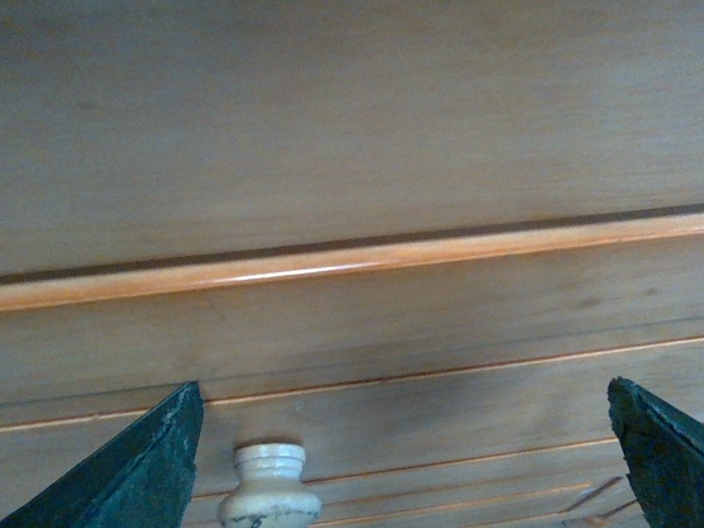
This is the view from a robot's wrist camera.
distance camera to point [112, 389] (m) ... 0.094
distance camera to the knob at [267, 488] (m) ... 0.112
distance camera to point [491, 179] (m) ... 0.068
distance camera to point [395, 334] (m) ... 0.090
